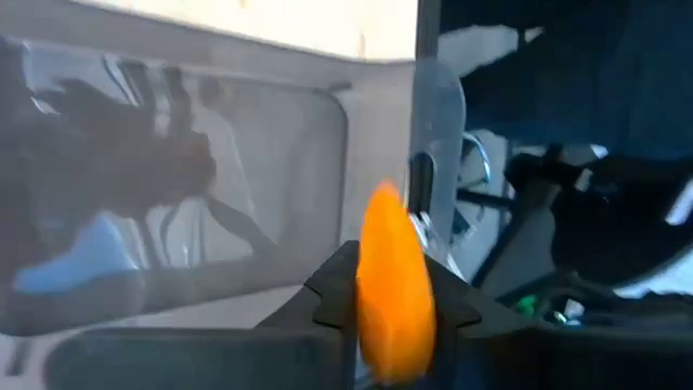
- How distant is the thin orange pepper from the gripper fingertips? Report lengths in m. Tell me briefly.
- Distance from the fingertips to the thin orange pepper: 0.037m.
